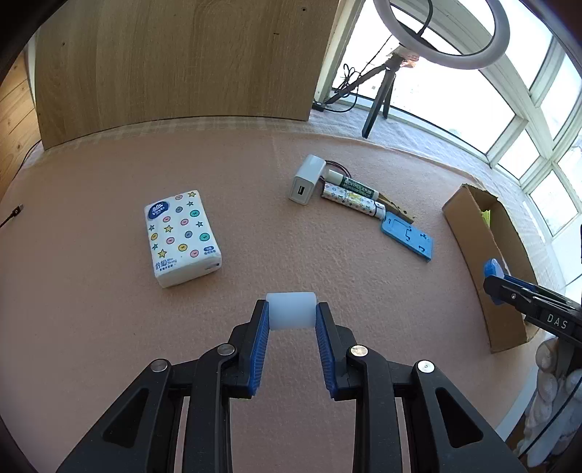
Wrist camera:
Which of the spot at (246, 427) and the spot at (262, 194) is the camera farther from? spot at (262, 194)
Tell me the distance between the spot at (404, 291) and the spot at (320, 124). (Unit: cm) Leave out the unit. 31.8
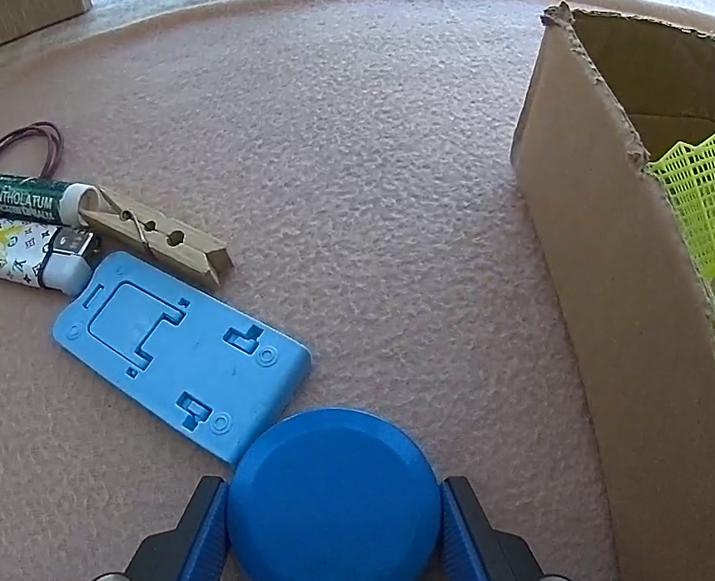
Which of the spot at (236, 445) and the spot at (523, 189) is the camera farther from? spot at (523, 189)
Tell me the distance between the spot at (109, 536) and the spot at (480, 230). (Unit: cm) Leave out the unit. 14.4
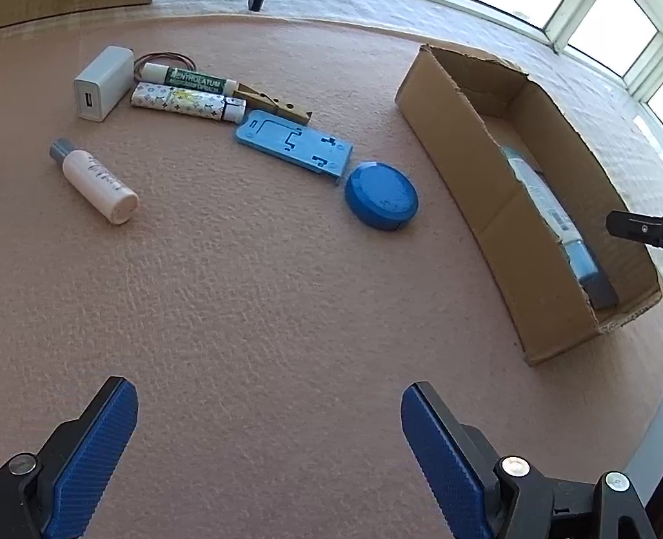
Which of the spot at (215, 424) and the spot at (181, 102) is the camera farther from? spot at (181, 102)
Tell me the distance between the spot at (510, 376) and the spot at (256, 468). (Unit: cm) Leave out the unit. 17.1
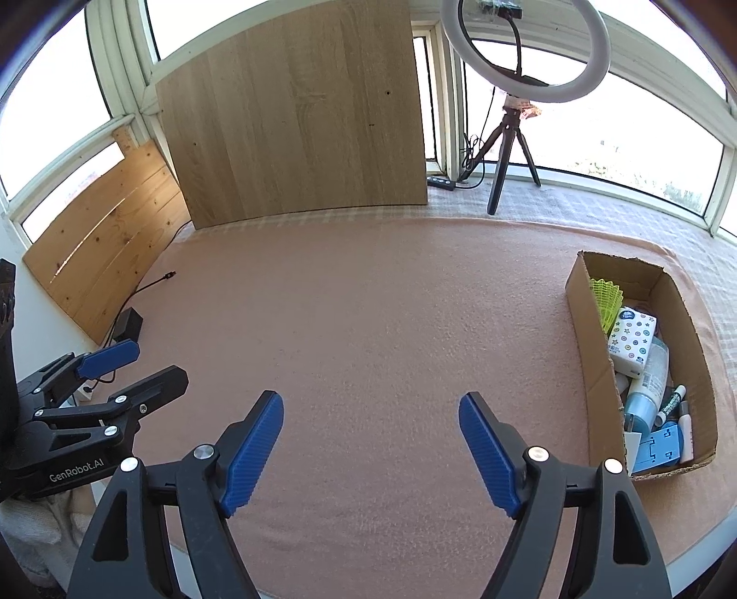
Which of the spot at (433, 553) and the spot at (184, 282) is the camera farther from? spot at (184, 282)
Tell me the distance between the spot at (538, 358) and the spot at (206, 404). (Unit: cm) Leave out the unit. 38.8
